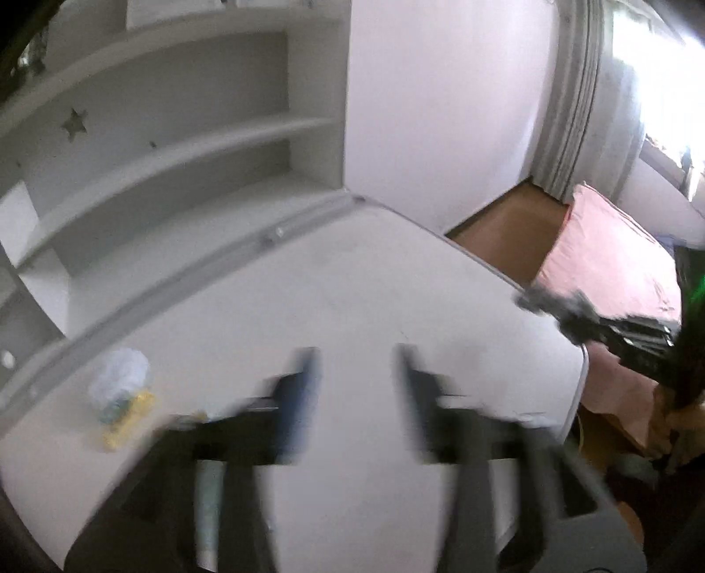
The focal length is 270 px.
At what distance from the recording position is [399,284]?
0.291 metres

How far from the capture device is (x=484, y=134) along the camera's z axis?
106.3 centimetres

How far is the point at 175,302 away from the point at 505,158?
1890 millimetres

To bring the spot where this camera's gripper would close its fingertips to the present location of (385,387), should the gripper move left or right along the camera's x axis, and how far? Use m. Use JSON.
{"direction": "right", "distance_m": 0.027}

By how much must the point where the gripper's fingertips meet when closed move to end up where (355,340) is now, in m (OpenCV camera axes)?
(0.003, 0.014, 0.109)

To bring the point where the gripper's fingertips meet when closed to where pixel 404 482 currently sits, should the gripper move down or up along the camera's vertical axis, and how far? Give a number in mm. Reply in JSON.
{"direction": "down", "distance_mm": 105}

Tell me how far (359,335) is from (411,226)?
0.198m

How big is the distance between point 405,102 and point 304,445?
810 millimetres

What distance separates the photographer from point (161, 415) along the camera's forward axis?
0.168m

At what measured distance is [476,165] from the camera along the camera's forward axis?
3.893 feet

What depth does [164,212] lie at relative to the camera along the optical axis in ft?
1.185

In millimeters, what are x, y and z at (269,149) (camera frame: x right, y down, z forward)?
(-154, -254, 444)

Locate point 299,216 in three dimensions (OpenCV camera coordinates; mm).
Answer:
(-76, -101, 378)

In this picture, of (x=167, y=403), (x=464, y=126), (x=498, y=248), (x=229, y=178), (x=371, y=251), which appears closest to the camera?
(x=167, y=403)

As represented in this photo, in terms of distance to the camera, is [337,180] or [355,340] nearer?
[355,340]

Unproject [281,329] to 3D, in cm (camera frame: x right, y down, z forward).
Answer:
(-6.5, 4.1, 24.2)

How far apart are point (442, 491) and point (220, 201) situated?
491mm

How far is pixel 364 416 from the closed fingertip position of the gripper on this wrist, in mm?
89

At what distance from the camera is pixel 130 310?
239 mm

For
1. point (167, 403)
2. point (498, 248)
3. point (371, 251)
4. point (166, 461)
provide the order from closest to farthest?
point (166, 461)
point (167, 403)
point (371, 251)
point (498, 248)

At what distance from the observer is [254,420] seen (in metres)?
0.065

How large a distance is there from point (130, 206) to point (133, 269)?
0.113 meters

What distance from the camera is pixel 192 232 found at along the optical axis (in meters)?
0.346

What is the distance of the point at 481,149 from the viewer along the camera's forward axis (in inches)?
44.52

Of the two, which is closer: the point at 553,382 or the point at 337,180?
the point at 553,382

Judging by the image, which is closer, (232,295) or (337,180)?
(232,295)

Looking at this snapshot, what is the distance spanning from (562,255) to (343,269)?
2.878ft
